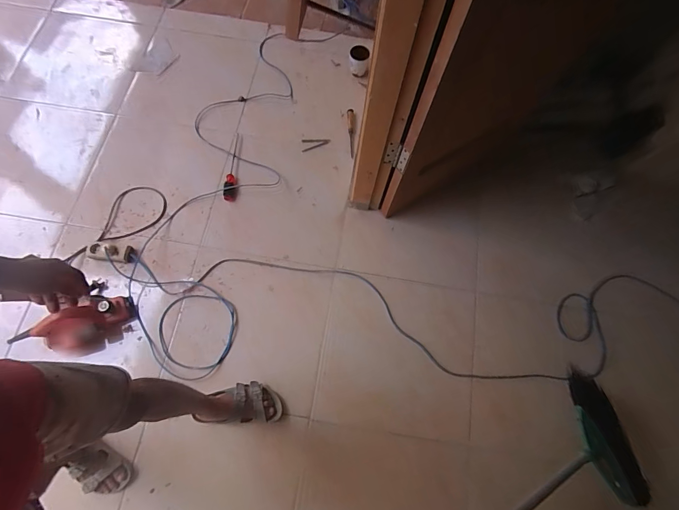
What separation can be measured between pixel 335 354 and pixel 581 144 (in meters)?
1.18

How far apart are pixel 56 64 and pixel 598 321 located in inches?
90.61

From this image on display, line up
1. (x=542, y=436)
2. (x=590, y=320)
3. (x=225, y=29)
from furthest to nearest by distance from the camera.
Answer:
(x=225, y=29), (x=590, y=320), (x=542, y=436)

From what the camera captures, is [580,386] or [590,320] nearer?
[580,386]

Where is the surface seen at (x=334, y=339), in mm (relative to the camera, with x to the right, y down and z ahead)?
(-17, 278, 1170)

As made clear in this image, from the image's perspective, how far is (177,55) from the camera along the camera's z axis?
1.46m

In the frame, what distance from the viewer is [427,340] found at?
1.16 metres

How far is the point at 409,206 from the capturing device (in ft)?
4.08

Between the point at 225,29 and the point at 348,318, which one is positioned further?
the point at 225,29

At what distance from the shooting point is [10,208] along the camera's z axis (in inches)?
49.19

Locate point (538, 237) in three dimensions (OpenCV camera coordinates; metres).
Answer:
(0.693, -0.060, 1.239)

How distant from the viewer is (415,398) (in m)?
1.09

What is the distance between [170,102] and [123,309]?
83.5 cm

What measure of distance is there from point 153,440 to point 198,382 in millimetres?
197

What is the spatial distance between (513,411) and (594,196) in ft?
2.66

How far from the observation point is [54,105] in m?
1.34

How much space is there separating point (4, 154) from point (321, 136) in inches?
47.44

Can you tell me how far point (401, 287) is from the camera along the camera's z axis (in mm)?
1206

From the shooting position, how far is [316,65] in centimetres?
152.7

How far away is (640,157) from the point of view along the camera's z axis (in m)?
1.24

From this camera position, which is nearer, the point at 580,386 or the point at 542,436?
the point at 580,386

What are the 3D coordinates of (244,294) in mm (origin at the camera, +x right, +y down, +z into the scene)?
(-317, 132, 1187)

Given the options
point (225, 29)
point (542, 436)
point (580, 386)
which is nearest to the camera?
point (580, 386)
